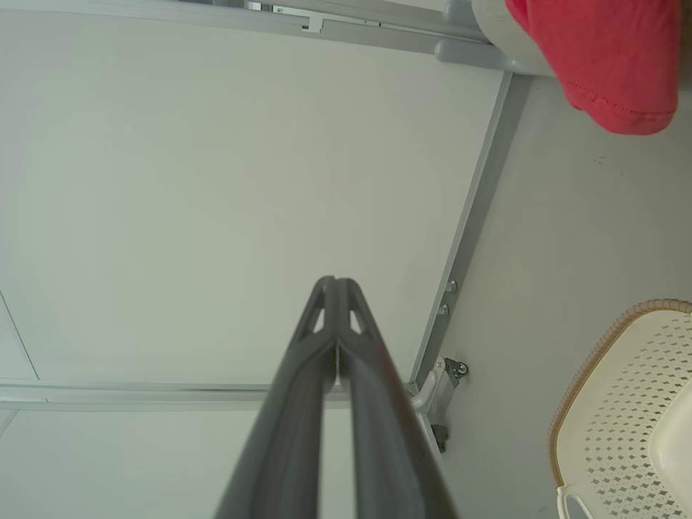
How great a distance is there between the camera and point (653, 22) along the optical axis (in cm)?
15.8

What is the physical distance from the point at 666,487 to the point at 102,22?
1.140 m

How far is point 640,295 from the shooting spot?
0.520 metres

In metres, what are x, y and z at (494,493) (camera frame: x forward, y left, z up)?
(0.822, -0.343, -0.540)

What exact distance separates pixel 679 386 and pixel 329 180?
67.0cm

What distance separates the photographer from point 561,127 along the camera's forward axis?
26.73 inches

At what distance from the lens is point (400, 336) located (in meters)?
1.064

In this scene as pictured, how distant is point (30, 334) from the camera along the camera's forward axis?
2.929 feet

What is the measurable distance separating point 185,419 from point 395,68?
1.000 meters

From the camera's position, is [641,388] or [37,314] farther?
[37,314]

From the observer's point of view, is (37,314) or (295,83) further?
(37,314)

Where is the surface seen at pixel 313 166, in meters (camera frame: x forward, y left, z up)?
(0.789, 0.075, 0.210)

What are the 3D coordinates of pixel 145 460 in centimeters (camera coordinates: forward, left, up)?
(82.3, 49.0, -49.3)

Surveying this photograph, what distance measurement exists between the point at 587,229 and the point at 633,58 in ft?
1.708

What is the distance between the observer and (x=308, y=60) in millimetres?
685

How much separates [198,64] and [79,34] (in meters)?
0.225

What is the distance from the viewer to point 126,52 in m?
0.638

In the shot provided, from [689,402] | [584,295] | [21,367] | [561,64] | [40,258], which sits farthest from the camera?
[21,367]

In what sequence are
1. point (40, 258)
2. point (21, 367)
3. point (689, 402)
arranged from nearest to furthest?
point (689, 402) < point (40, 258) < point (21, 367)

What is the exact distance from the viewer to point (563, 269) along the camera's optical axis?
0.664 meters

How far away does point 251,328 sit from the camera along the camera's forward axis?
981 mm

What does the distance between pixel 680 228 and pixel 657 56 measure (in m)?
0.420

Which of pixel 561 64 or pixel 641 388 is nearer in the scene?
pixel 561 64
